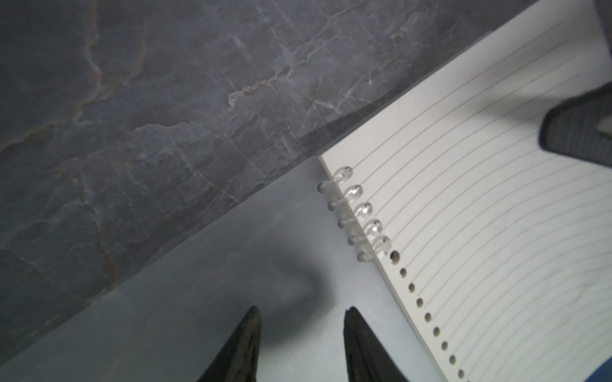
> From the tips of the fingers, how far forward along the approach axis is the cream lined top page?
1.4 inches
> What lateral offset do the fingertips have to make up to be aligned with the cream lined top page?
right: 4.0 inches
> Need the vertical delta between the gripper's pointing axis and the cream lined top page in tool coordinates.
up: 1.1 inches
